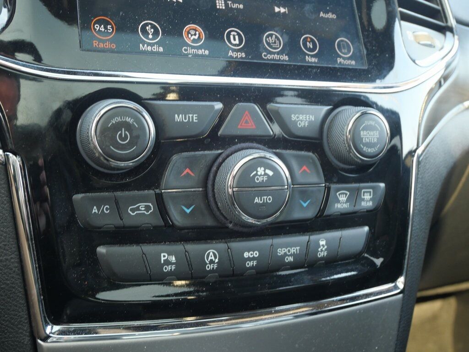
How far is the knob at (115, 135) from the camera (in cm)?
28.7
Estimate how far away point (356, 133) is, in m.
0.338
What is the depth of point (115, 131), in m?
0.277
